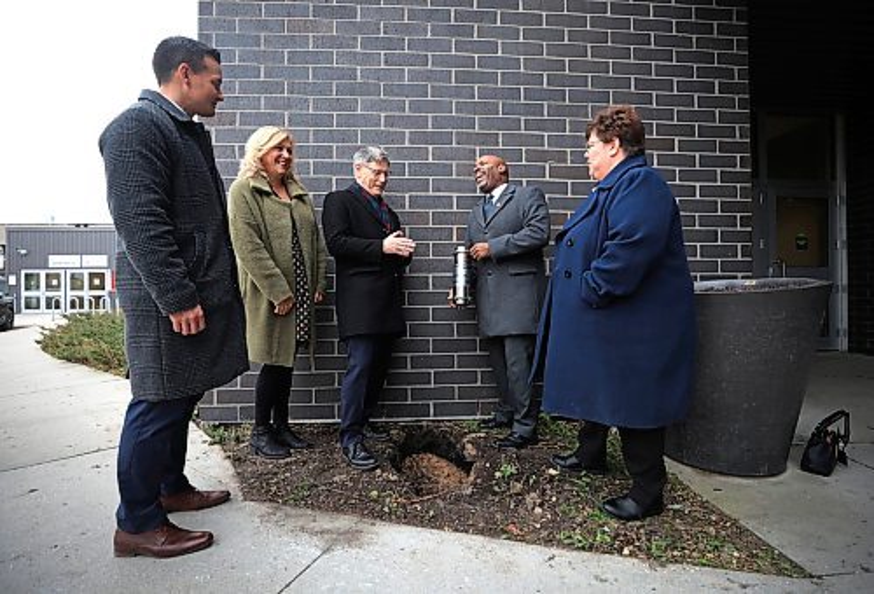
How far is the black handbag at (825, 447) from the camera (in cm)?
311.5
